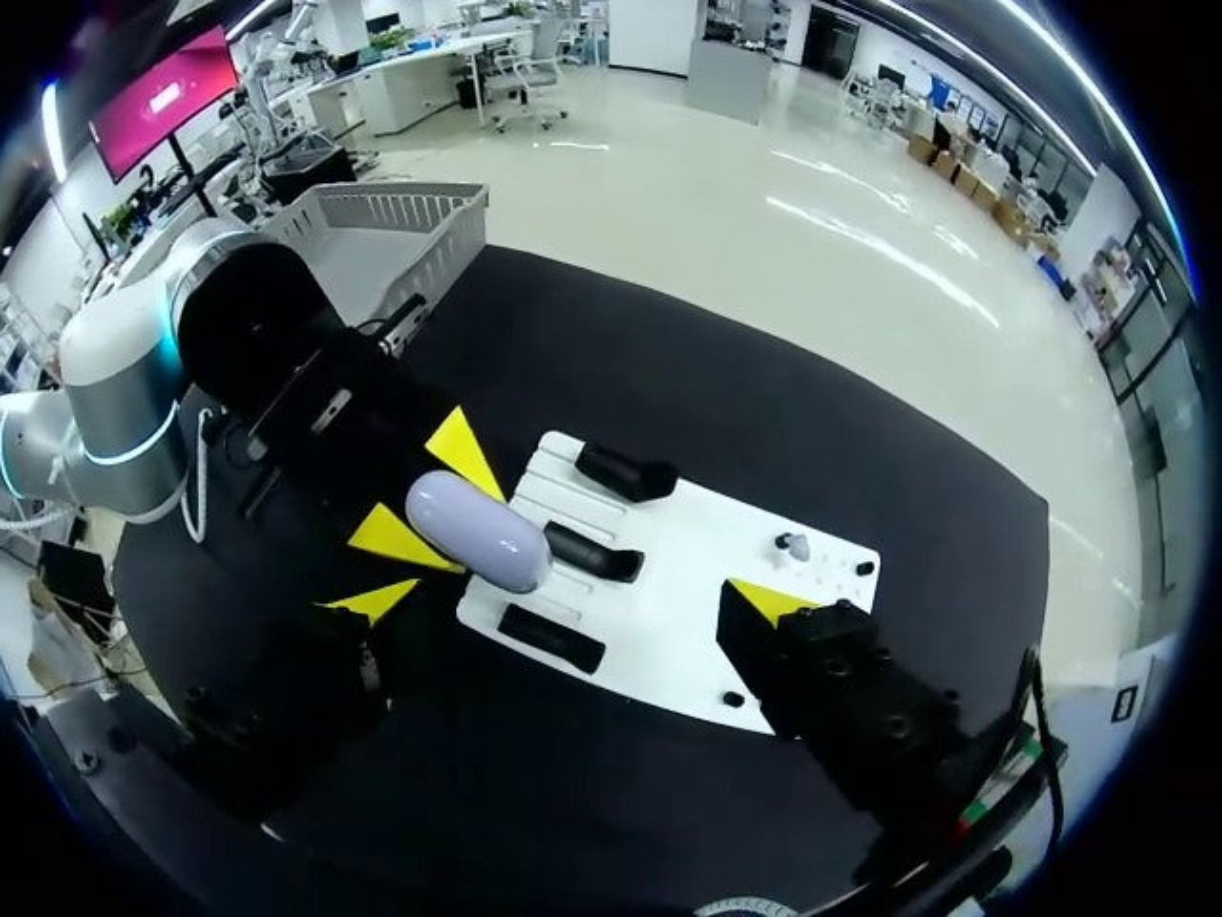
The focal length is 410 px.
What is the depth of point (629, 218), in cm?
168.7
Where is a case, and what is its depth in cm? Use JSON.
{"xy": [478, 535], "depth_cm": 11.2}
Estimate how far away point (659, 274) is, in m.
1.510
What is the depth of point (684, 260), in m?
1.548
